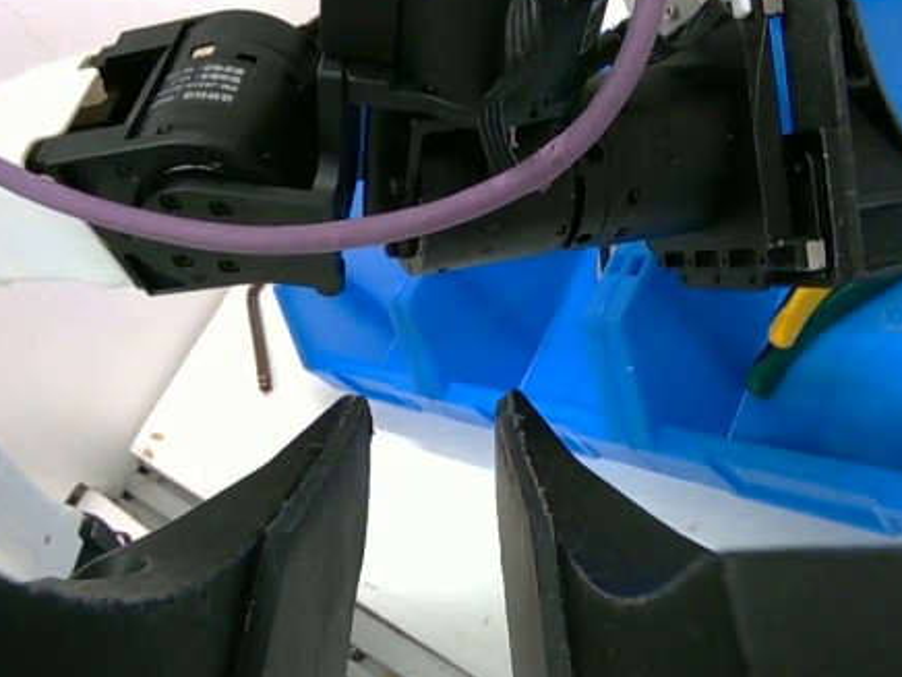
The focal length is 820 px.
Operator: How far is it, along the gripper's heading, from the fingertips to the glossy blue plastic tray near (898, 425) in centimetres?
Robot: 11.0 cm
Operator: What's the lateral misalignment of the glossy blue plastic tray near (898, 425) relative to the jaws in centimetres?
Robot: Right: 20.2 cm
